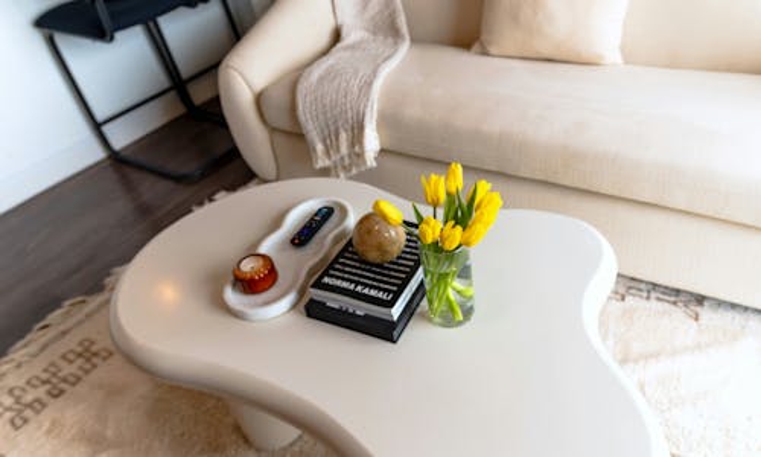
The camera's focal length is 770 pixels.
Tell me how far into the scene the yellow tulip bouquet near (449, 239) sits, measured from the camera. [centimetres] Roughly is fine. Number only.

140

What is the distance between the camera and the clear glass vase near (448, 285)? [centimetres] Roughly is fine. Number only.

151

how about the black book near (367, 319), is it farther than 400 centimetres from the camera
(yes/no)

no

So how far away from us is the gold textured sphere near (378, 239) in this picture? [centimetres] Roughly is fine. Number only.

160

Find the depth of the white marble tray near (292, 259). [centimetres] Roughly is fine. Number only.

178

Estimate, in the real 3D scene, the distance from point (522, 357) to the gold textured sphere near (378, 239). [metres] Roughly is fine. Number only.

0.37

